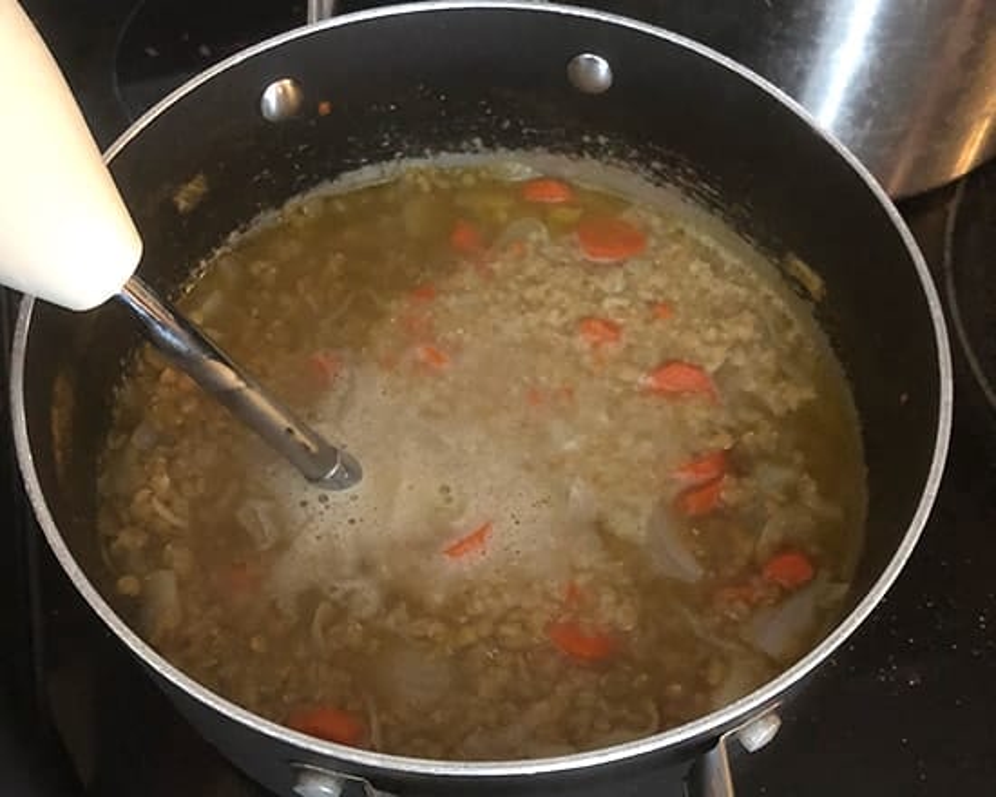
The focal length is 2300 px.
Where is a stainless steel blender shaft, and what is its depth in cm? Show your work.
Pixel: (238, 390)
Edges: (122, 288), (352, 486)
Apparent size = √((352 − 122)² + (486 − 288)²) = 303 px
True size ≈ 7.8 cm
Depth = focal length × true size / apparent size = 2300 × 7.8 / 303 = 59.2 cm
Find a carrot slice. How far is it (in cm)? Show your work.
Pixel: (328, 725)
Edges: (288, 718), (364, 732)
Apparent size = √((364 − 288)² + (732 − 718)²) = 77 px
True size ≈ 2.0 cm
Depth = focal length × true size / apparent size = 2300 × 2.0 / 77 = 59.7 cm
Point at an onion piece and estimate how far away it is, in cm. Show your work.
Pixel: (670, 547)
Edges: (652, 511), (687, 580)
Apparent size = √((687 − 652)² + (580 − 511)²) = 77 px
True size ≈ 2.1 cm
Depth = focal length × true size / apparent size = 2300 × 2.1 / 77 = 62.7 cm
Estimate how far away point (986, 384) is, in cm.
68.0
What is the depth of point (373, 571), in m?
0.631
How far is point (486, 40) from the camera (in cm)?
66.3
